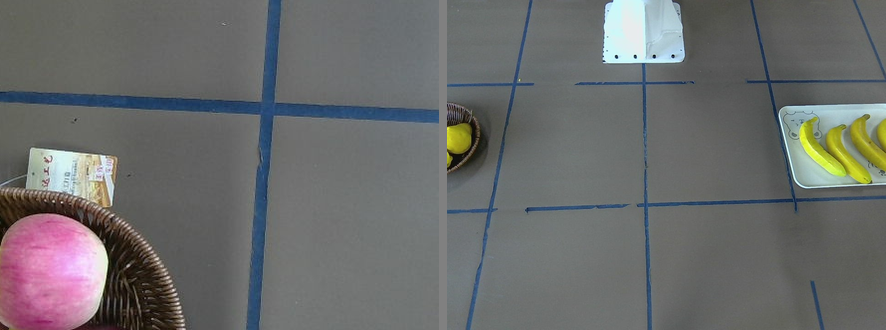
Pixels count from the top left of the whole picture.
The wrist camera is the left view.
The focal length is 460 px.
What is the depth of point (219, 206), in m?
0.368
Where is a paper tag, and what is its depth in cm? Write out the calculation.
Position in the image: (71, 175)
Edges: (27, 170), (114, 182)
Span in pixels = √((114 - 27)² + (182 - 170)²) = 88 px
True span ≈ 7.2 cm
Distance from the camera = focal length × true span / span in pixels = 460 × 7.2 / 88 = 37.6 cm
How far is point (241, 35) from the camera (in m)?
0.365
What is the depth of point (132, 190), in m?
0.376
